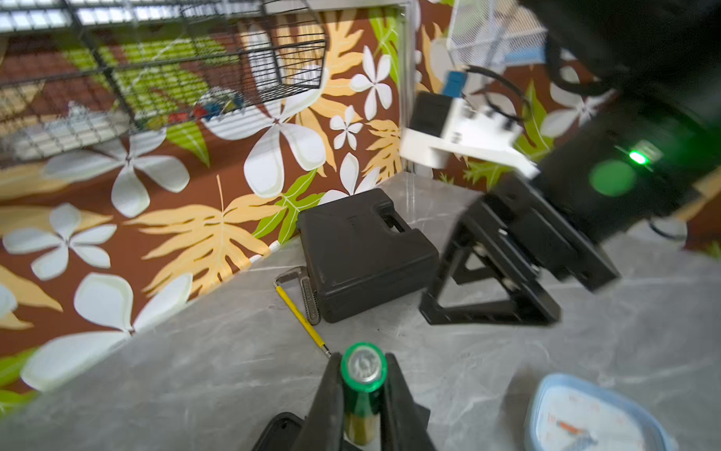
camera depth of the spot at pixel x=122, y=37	12.8 inches
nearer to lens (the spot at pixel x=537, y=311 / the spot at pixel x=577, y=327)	the spot at pixel x=537, y=311
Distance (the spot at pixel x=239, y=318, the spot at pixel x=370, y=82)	21.7 inches
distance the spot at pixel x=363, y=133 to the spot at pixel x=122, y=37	18.0 inches
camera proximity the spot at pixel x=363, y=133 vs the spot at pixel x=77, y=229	the spot at pixel x=77, y=229
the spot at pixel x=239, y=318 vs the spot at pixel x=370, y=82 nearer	the spot at pixel x=239, y=318
